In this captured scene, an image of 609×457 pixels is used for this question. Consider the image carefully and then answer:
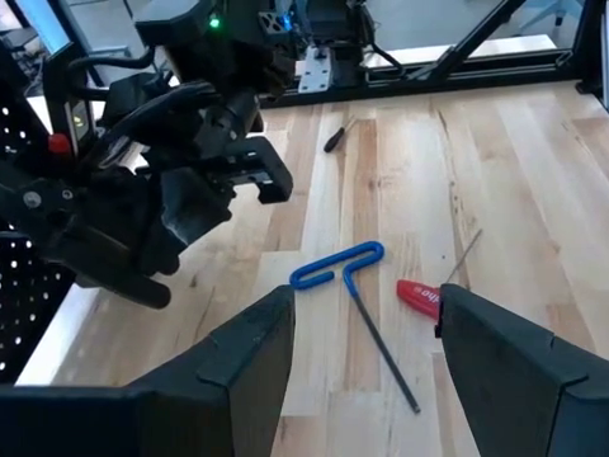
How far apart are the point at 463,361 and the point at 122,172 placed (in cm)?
32.0

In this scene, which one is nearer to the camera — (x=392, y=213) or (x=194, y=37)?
(x=194, y=37)

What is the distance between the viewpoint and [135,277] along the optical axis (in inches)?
11.55

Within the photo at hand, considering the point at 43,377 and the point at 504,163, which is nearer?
the point at 43,377

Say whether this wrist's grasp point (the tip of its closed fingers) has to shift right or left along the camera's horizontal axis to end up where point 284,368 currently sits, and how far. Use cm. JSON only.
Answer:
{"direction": "left", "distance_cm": 2.3}

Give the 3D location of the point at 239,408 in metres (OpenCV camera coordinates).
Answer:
(-0.009, 0.026, 0.061)

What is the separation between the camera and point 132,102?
11.64 inches

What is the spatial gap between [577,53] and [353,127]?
0.346 m

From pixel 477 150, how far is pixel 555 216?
0.469 feet

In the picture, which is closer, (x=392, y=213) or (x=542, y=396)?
(x=542, y=396)

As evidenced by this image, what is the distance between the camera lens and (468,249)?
0.414 m

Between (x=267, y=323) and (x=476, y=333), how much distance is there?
4.2cm

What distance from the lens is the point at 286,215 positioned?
1.660 feet

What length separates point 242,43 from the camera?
35.6 centimetres

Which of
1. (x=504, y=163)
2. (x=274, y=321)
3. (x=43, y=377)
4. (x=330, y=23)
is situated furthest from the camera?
(x=330, y=23)

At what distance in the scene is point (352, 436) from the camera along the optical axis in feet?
1.020

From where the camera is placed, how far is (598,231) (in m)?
0.396

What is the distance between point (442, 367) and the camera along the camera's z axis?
13.10 inches

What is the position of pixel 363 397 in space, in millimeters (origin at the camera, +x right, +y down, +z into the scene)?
(48, 138, 329)

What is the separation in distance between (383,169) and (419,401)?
304 millimetres

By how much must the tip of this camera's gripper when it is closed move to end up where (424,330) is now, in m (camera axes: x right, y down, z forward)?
(0.089, 0.072, 0.252)

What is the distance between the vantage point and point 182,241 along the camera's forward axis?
317 millimetres

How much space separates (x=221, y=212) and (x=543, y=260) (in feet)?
1.010

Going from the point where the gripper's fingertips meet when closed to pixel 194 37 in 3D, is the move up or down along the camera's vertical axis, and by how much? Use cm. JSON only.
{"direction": "up", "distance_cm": 16.3}

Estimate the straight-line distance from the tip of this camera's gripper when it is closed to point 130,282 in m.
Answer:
0.229

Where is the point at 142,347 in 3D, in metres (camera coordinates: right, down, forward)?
(-0.156, 0.115, 0.409)

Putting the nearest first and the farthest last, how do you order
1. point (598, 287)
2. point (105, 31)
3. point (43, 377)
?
point (598, 287), point (43, 377), point (105, 31)
